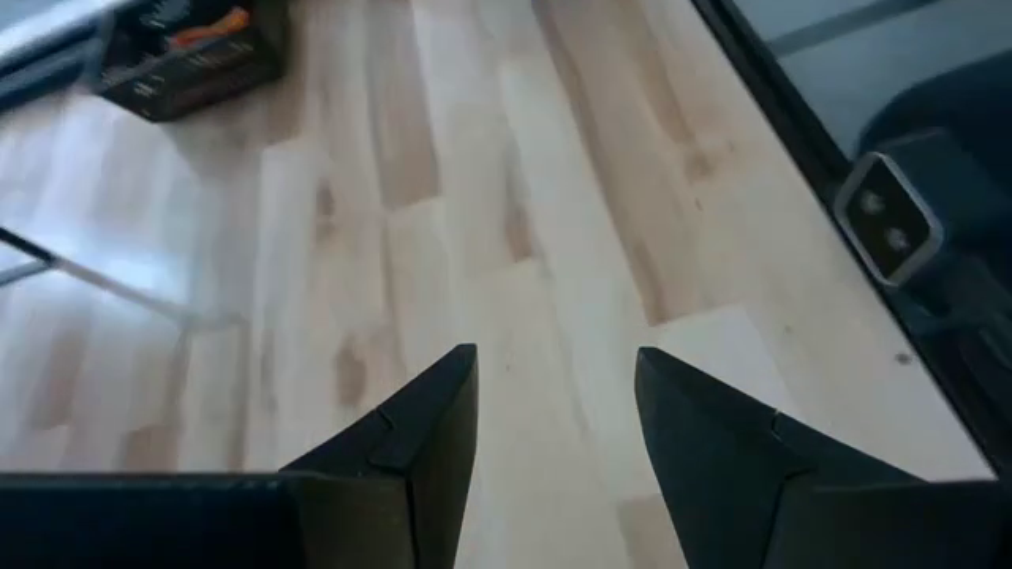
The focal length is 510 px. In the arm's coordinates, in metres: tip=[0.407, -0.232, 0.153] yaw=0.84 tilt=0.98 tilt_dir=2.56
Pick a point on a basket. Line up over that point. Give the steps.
Basket: pixel (184, 79)
Spot straight below the gripper: (603, 507)
Gap right in the image ≈ -0.288 m
Gap up in the image ≈ 0.317 m
Image right, in the arm's axes = (cos(yaw), sin(yaw)) = (cos(0.84), sin(0.84)) = (0.667, 0.745)
Image up, in the arm's axes = (-sin(yaw), cos(yaw)) = (-0.745, 0.667)
Move = gap right × image right + gap up × image up = -0.288 × (0.667, 0.745) + 0.317 × (-0.745, 0.667) = (-0.428, -0.003) m
Target = tip + move = (0.407, -0.232) + (-0.428, -0.003) = (-0.021, -0.235) m
Distance to move = √((-0.428)² + (-0.003)²) = 0.428 m
Lined up to begin with (within 0.02 m)? 0.428 ≥ 0.02, so no
